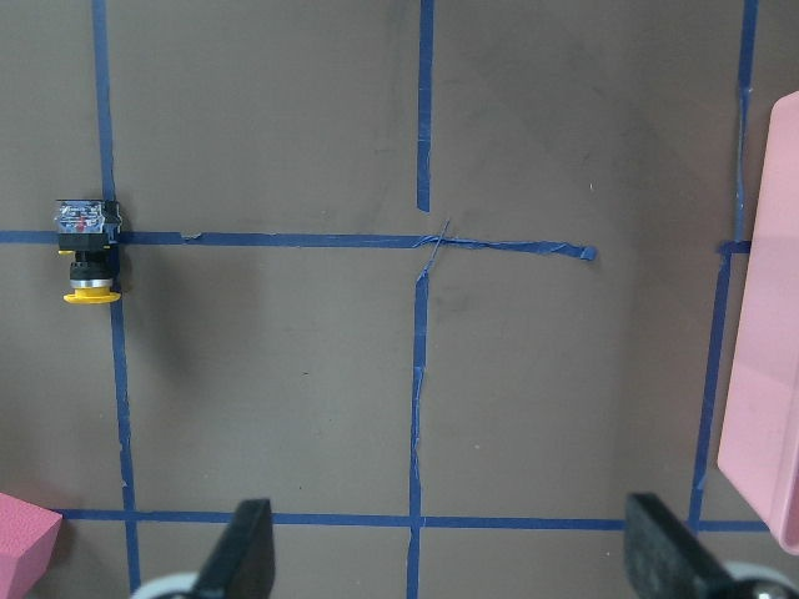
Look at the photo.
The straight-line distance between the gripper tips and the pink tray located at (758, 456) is 36 cm.
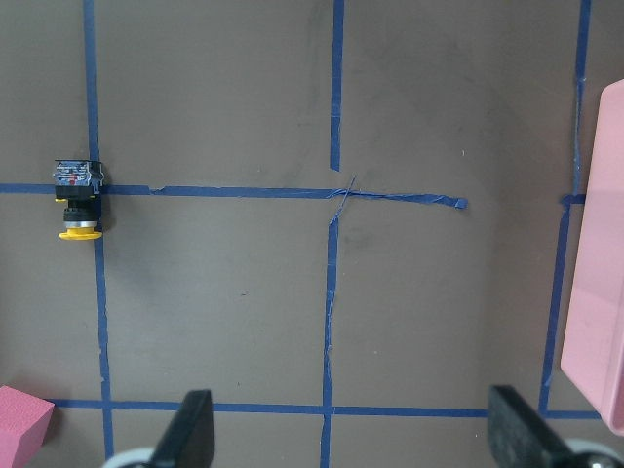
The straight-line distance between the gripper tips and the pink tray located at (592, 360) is 36 cm.
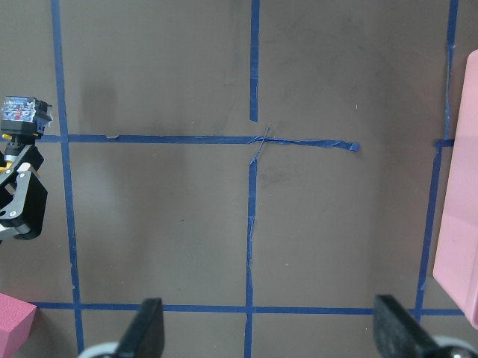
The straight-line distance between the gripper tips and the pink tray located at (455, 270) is 35 cm.
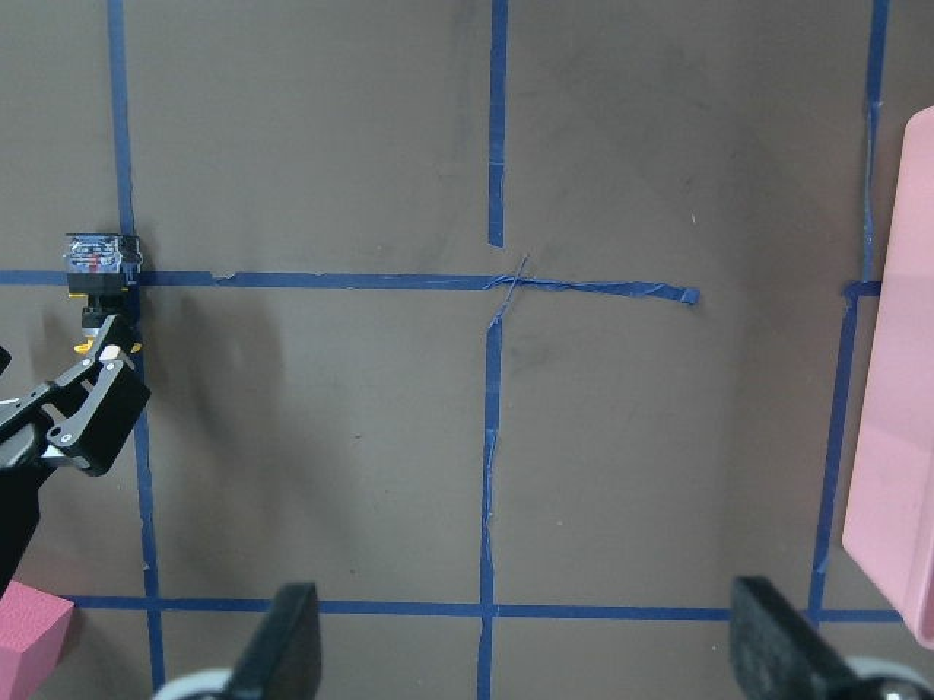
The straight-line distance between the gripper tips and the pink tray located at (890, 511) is 36 cm.
